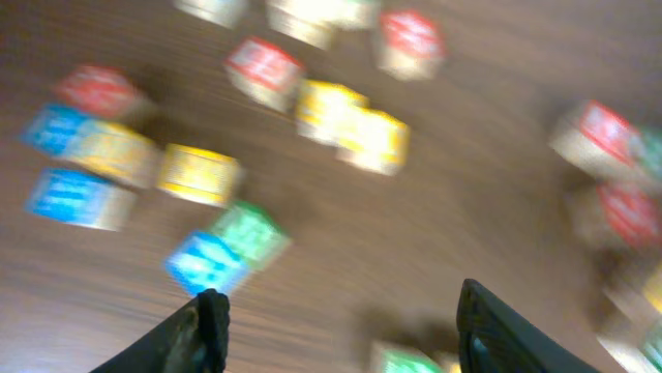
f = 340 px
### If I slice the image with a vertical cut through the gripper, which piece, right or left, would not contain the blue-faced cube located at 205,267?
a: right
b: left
a: right

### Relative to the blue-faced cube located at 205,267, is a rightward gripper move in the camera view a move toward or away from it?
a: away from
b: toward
a: away from

